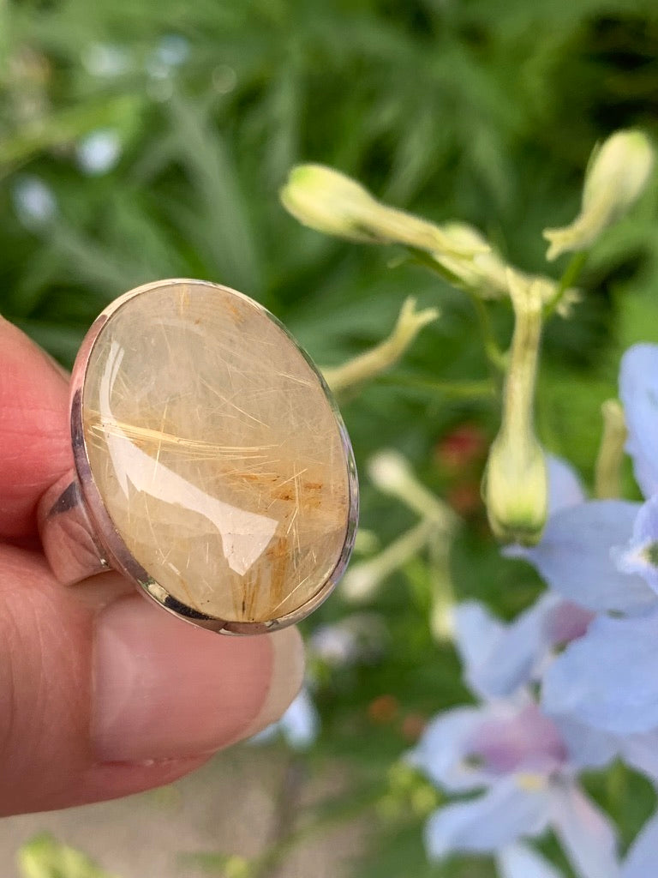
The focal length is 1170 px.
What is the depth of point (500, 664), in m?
0.11
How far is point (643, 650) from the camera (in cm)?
9.2
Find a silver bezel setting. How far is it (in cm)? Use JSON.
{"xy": [107, 526], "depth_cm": 8.6}
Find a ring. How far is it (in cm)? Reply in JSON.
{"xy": [204, 461], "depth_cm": 8.9}
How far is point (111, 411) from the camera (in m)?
0.09
